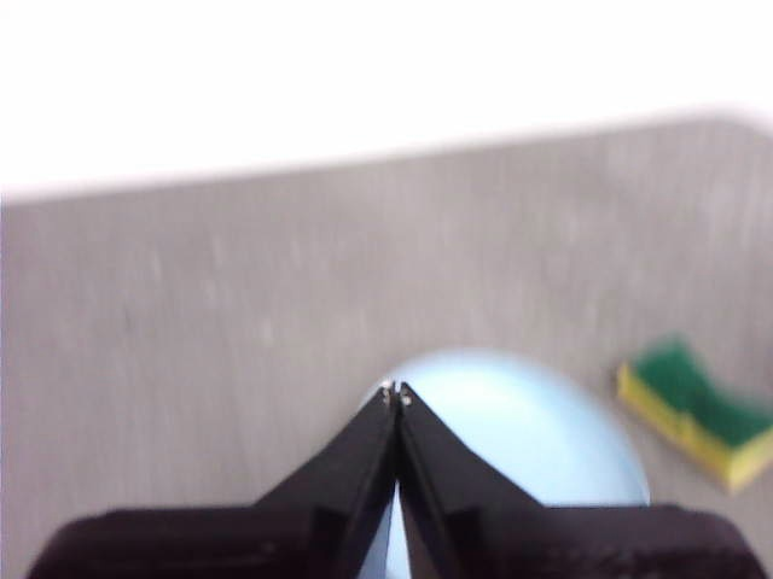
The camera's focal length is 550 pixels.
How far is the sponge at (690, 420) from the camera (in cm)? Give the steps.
Real size ≈ 5.5 cm
Endpoints: (672, 443), (719, 386)
Size in the image = √((719 - 672)² + (443 - 386)²) = 74 px
Distance from the camera = focal length · real size / size in the image = 550 · 5.5 / 74 = 40.9 cm
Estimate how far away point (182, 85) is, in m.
0.657
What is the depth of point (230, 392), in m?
0.431
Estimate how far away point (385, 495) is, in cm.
10.8
